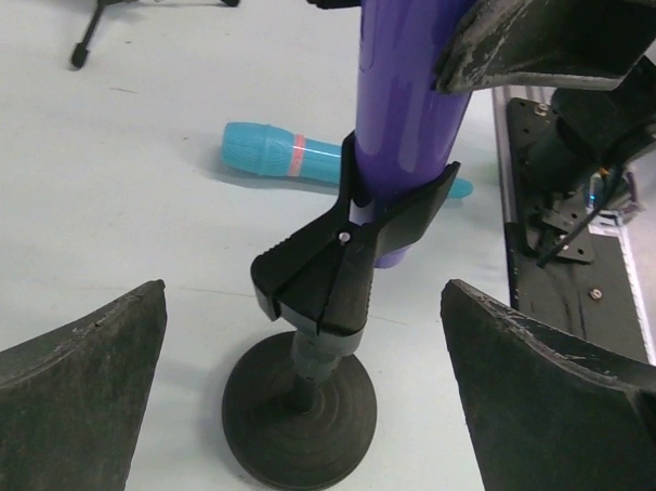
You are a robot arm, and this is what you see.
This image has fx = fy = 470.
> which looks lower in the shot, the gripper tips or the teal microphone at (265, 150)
The gripper tips
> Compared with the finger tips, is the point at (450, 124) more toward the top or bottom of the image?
Top
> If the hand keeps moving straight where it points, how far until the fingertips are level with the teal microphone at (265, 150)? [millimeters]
About 230 millimeters
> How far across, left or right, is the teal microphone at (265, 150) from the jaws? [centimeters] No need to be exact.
3 centimeters left
